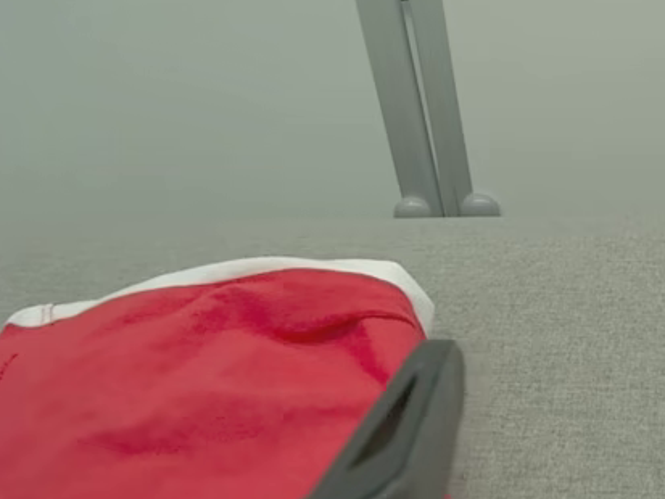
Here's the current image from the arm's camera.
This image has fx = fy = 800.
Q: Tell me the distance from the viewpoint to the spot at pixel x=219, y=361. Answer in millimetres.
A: 285 millimetres
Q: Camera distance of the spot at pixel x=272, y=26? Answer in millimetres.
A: 785 millimetres
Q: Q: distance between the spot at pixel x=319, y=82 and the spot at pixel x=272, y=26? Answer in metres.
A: 0.062 metres
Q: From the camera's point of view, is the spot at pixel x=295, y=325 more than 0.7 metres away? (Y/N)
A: N
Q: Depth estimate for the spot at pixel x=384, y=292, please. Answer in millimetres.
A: 293 millimetres
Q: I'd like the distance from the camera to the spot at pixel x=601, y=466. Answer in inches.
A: 9.7 inches
